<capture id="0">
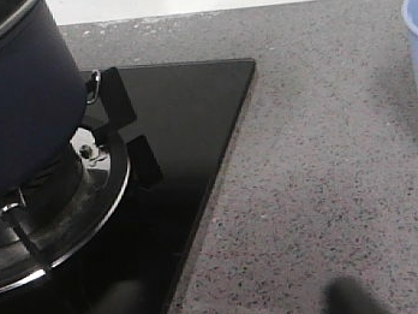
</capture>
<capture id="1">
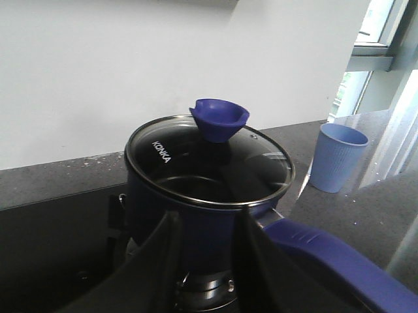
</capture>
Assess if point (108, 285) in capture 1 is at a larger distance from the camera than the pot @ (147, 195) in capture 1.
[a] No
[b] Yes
a
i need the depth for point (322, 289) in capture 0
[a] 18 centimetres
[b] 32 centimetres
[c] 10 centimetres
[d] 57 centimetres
b
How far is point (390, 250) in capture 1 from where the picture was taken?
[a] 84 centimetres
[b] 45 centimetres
b
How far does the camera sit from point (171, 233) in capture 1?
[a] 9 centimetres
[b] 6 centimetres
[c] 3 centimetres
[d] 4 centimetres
a
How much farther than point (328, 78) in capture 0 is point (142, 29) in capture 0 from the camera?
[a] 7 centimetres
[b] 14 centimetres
b
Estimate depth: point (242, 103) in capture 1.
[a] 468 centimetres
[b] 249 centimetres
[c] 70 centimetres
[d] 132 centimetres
c
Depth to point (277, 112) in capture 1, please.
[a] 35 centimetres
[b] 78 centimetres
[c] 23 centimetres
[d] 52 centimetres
b
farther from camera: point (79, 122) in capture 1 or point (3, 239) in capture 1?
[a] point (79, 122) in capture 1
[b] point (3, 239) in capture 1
a
